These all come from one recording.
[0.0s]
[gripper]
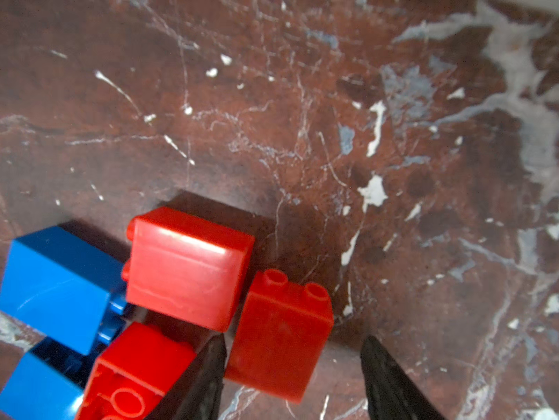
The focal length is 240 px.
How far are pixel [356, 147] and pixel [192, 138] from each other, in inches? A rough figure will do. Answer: Estimated: 2 inches.
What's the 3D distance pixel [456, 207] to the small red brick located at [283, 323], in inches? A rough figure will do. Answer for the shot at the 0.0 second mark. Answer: Around 3 inches.
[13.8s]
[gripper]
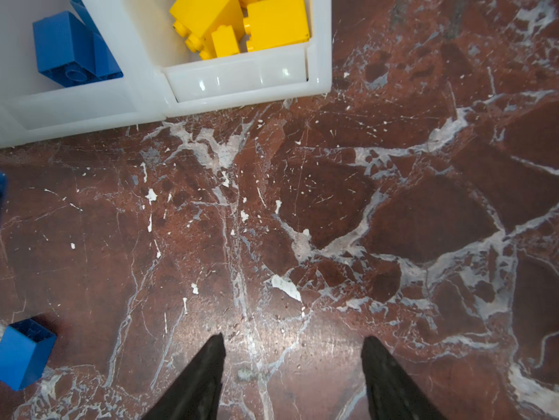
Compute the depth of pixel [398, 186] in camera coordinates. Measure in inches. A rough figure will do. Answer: Depth: 7 inches.
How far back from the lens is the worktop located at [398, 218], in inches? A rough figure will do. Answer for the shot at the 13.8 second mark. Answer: Close to 7 inches.
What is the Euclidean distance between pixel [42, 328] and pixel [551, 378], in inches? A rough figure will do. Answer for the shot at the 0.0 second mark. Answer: 8 inches or so.
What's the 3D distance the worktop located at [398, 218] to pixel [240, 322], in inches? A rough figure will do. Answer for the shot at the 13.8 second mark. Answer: They're about 6 inches apart.
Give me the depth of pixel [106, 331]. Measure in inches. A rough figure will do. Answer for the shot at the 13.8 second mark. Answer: Roughly 8 inches from the viewpoint.
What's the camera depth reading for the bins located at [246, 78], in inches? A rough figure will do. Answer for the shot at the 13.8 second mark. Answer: About 6 inches from the camera.
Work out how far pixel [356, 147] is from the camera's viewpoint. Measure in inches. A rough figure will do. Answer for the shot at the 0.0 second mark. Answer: Approximately 3 inches.
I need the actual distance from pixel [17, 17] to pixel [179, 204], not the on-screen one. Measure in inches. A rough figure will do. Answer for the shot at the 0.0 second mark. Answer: approx 3 inches
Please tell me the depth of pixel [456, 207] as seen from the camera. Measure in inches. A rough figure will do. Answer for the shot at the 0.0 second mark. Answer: I'd say 3 inches.
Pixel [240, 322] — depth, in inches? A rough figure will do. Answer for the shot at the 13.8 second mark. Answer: Depth: 7 inches.
